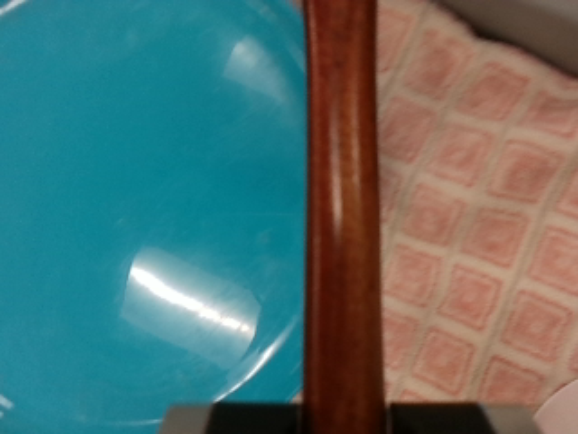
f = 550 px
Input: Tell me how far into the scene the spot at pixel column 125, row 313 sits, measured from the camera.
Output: It's 19.5 centimeters away.
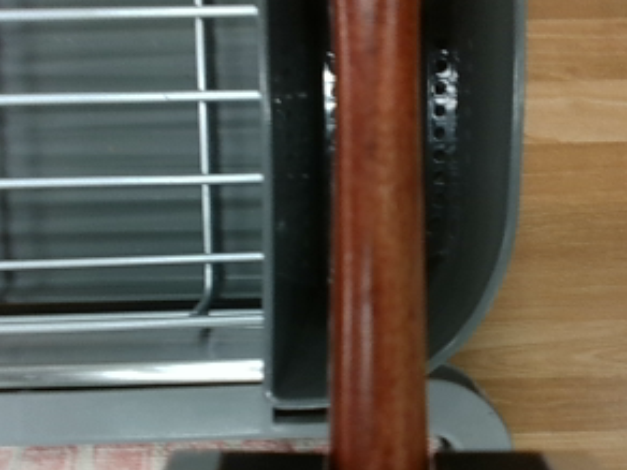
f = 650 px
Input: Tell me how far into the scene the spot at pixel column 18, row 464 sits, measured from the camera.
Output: It's 20.3 centimeters away.
